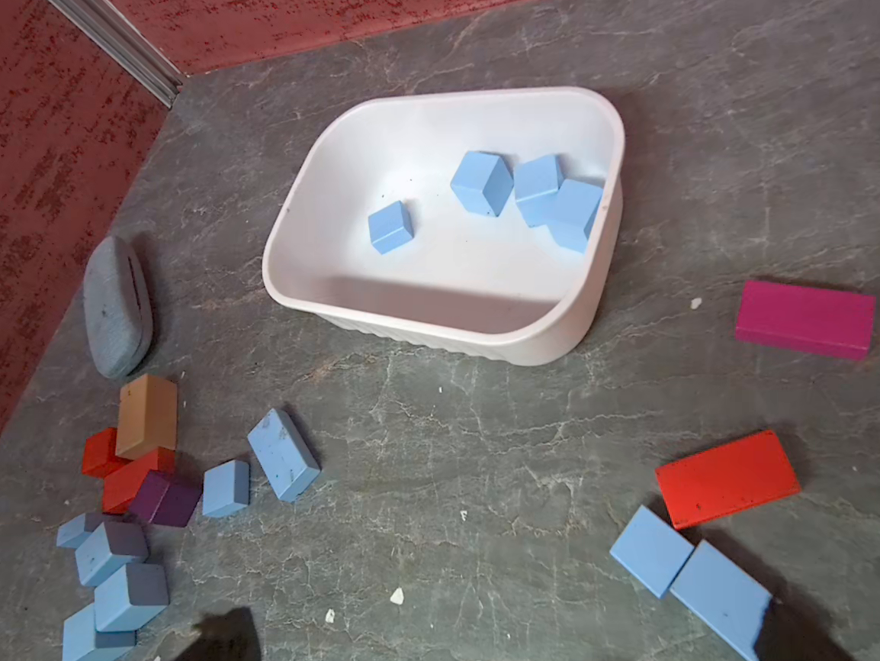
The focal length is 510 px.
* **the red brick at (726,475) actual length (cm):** 6.1
